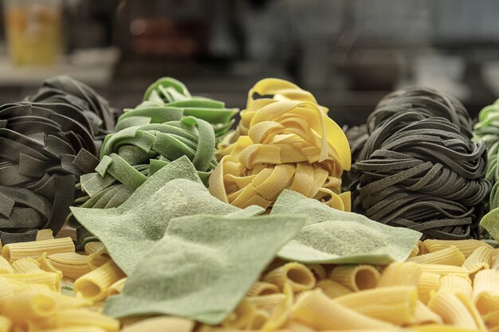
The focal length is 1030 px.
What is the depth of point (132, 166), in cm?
54.9
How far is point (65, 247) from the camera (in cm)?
52.8
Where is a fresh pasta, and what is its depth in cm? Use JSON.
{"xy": [355, 276], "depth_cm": 47.7}
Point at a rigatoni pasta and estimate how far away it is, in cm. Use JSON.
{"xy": [441, 257], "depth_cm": 51.8}
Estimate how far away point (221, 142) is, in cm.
61.7
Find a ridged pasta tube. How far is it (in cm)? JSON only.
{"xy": [331, 314], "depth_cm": 43.8}
